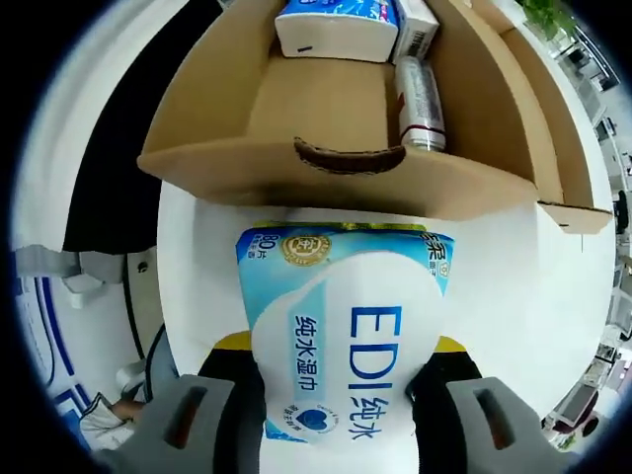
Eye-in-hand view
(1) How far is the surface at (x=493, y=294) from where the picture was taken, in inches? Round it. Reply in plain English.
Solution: Looking through the camera, the surface at (x=493, y=294) is about 6 in away.
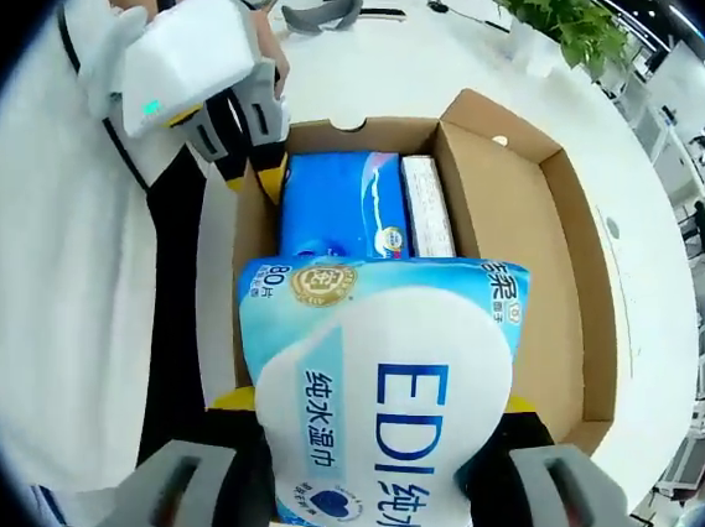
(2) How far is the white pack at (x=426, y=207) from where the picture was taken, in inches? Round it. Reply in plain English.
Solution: Looking through the camera, the white pack at (x=426, y=207) is about 7 in away.
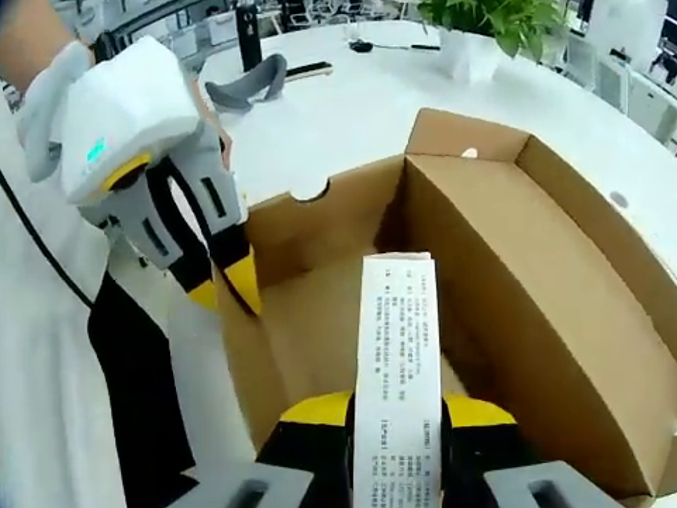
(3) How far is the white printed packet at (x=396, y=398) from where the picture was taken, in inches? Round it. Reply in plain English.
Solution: Looking through the camera, the white printed packet at (x=396, y=398) is about 3 in away.
